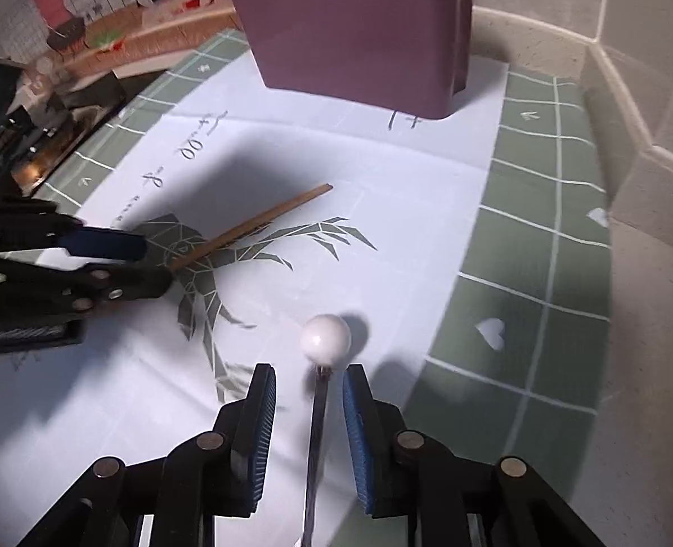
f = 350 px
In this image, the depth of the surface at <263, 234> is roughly 193 mm.
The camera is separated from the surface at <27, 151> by 287 mm.
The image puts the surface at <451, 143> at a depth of 217 mm.
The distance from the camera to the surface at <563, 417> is 113 mm.
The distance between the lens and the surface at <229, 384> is 147 mm.
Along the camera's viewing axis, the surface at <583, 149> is 192 mm out.
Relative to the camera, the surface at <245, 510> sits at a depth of 60 mm.
